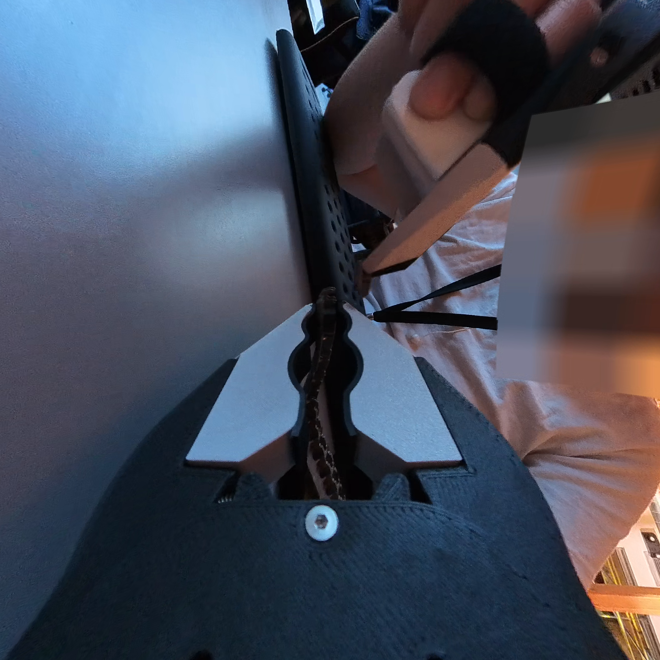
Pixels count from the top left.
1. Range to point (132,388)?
Roughly 8.4 centimeters
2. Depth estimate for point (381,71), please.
Roughly 23.8 centimeters
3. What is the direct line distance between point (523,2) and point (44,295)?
Roughly 17.9 centimeters
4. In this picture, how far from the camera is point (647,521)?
Roughly 350.2 centimeters
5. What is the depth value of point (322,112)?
Roughly 35.2 centimeters
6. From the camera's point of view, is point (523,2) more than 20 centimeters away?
No
